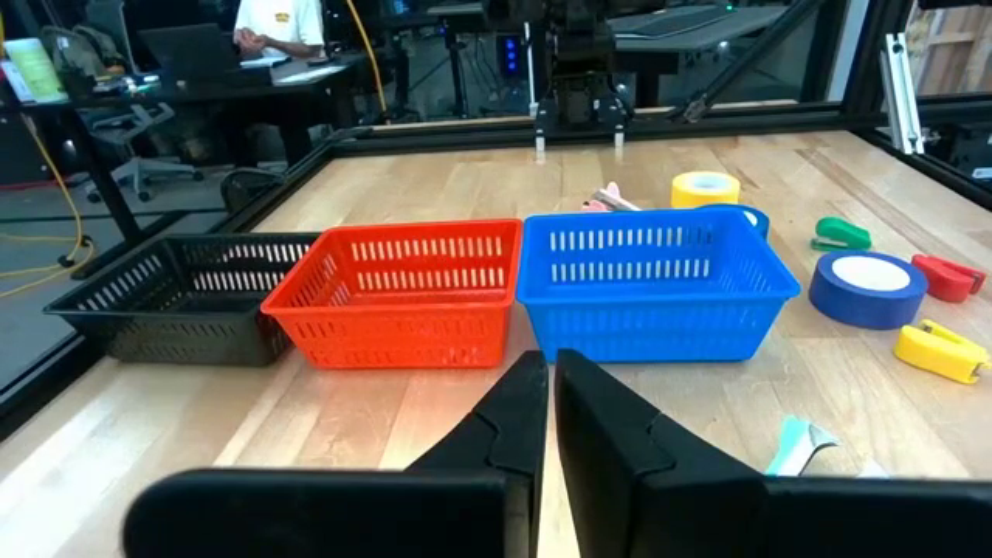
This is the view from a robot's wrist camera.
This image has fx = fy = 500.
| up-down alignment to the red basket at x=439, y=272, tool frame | 7.0 centimetres down |
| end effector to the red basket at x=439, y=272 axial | 27.7 centimetres |
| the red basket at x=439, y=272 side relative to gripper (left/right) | left |
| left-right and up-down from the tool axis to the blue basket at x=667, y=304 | 8.2 centimetres to the right, 5.0 centimetres down |
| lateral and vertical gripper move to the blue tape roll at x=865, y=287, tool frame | 22.7 centimetres to the right, 5.7 centimetres down |
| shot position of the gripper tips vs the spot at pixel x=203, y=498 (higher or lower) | higher |
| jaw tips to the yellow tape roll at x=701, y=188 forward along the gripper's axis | 34.8 centimetres |
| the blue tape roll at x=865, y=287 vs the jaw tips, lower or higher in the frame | higher |
